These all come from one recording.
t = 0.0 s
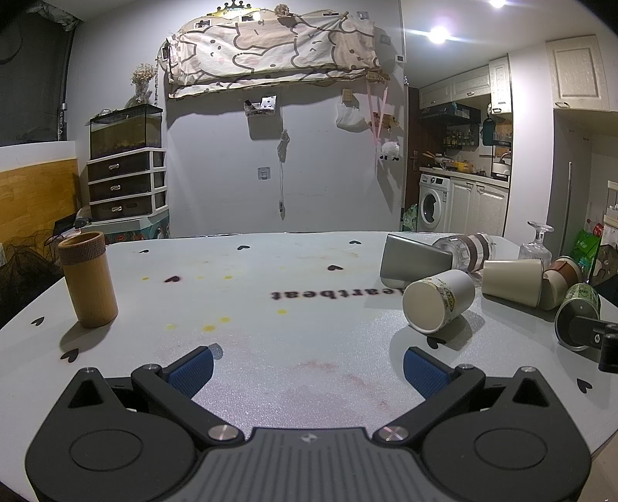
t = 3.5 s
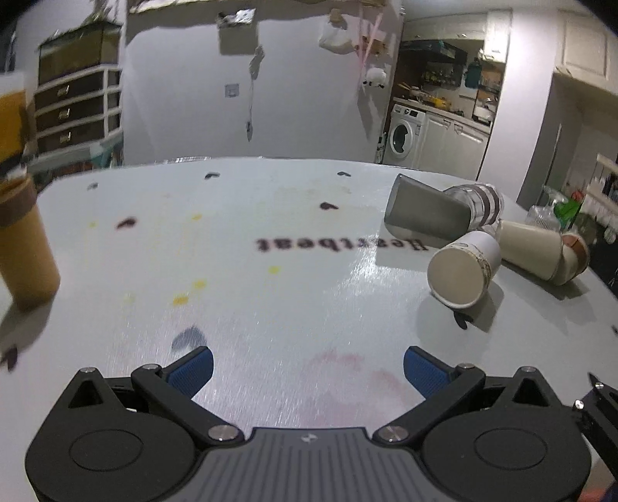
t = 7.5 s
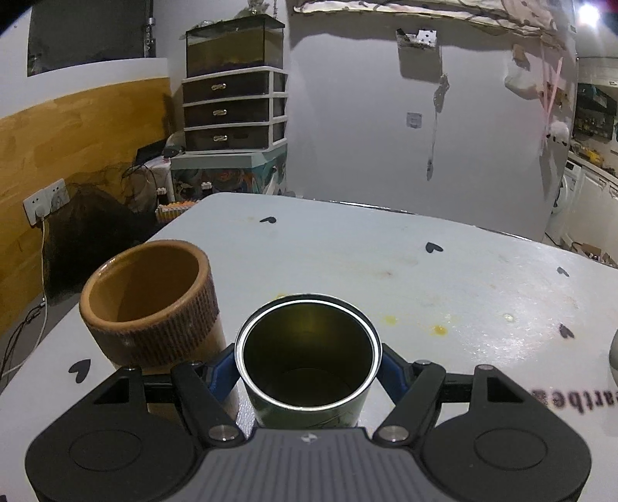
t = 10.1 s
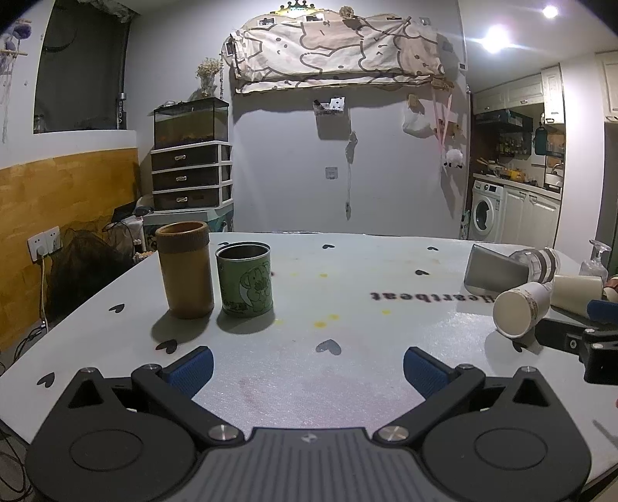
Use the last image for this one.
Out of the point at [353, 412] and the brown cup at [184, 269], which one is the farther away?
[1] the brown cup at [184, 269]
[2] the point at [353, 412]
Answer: [1]
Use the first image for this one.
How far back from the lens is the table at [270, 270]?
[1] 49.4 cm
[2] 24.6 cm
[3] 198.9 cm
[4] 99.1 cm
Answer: [1]
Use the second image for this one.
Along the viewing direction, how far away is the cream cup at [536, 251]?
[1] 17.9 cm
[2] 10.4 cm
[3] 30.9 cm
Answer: [3]
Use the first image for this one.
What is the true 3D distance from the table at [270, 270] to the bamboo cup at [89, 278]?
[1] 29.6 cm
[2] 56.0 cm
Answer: [1]
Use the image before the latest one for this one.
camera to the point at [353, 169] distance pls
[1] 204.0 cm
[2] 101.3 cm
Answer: [2]
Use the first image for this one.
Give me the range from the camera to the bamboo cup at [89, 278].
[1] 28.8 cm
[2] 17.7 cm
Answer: [1]
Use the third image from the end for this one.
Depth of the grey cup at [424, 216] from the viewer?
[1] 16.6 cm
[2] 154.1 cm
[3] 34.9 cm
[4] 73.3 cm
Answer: [3]
